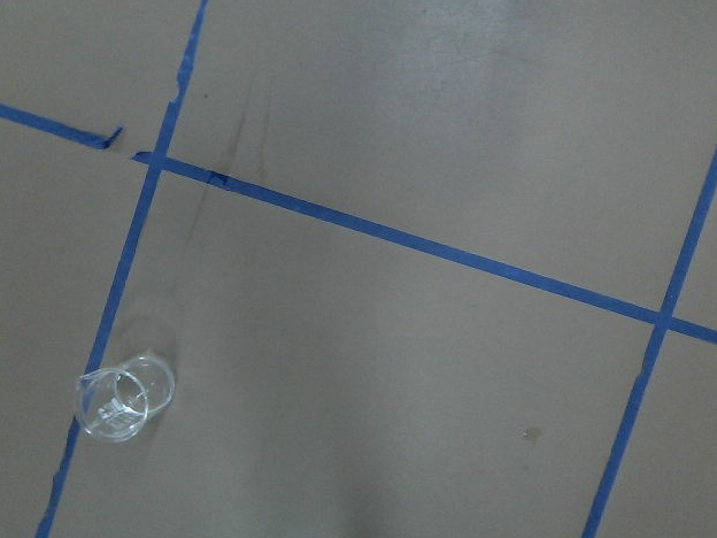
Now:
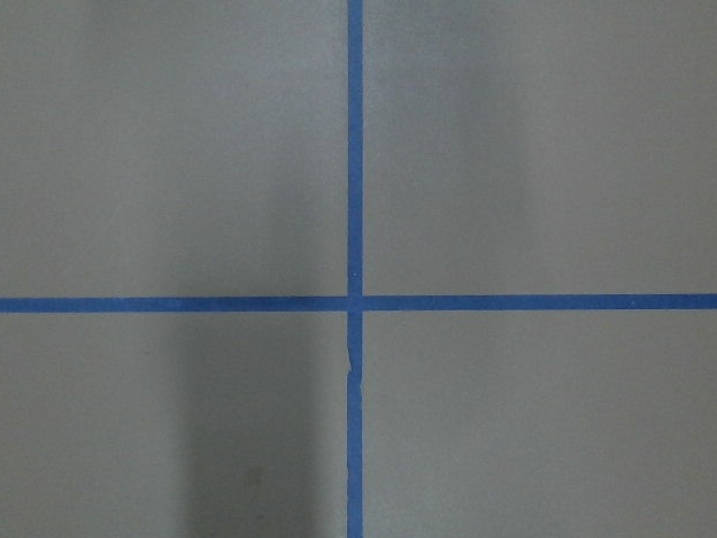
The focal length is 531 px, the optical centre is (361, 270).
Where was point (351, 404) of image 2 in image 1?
[631, 402]
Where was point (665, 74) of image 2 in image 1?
out of view
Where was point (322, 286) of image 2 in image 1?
[640, 298]
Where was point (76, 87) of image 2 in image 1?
[482, 50]
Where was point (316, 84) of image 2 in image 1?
[694, 120]
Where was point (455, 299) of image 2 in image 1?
out of view
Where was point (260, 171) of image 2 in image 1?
[620, 181]
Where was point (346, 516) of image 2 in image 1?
[596, 489]
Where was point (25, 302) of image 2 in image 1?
[381, 228]
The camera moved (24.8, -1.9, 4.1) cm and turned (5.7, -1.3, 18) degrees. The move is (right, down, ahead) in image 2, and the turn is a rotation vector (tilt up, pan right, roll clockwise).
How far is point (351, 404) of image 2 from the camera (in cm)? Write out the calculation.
In image 1: (631, 402)
Lens distortion: small
Without the rotation = (631, 402) rotated by (-5.7, 1.3, -18) degrees = (689, 364)
Disparity in x = 689 - 351 = 338 px
Pixels from centre = 689 - 361 = 328 px
Depth = (focal length * move right - pixels from centre * move ahead) / disparity = (531 * 24.8 - 328 * 4.1) / 338 = (13168.8 - 1344.8) / 338 = 11824 / 338 = 35.0 cm
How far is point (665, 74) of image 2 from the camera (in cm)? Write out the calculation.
In image 1: out of view, so can't triangulate
Estimated depth ≈ 35.5 cm
